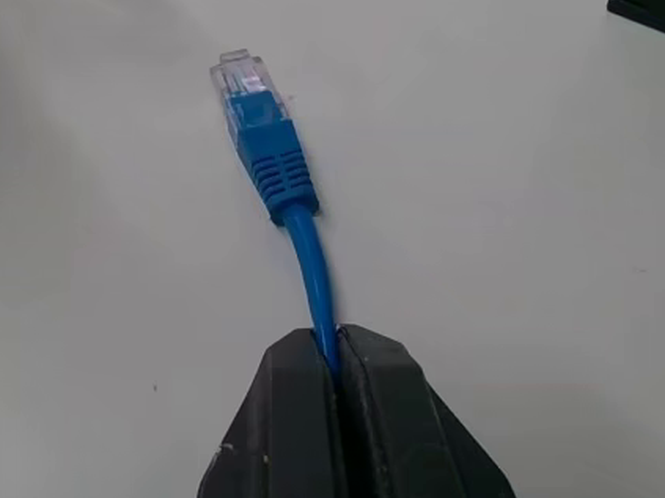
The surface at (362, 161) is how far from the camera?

It's roughly 136 mm from the lens.

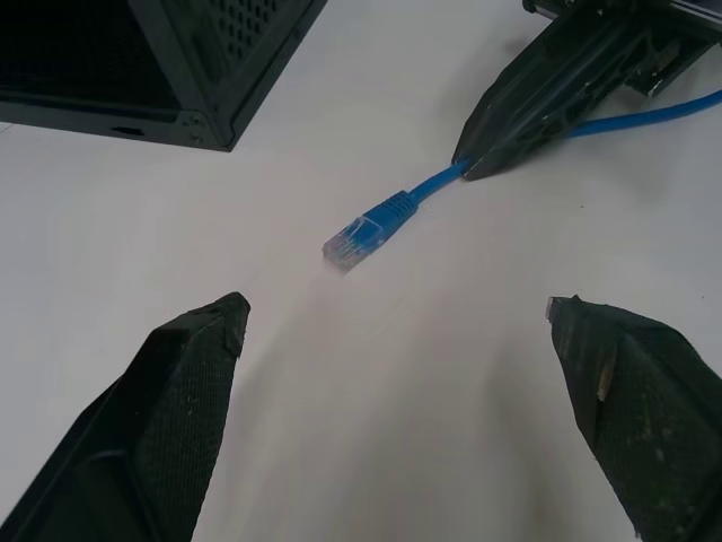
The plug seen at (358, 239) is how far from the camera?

It's roughly 168 mm from the lens.

